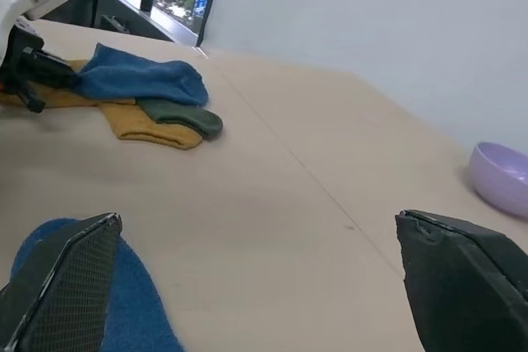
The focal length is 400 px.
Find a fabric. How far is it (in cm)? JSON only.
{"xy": [116, 74], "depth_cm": 44.1}
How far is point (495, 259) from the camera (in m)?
0.07
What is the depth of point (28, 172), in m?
0.30
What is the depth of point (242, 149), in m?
0.43
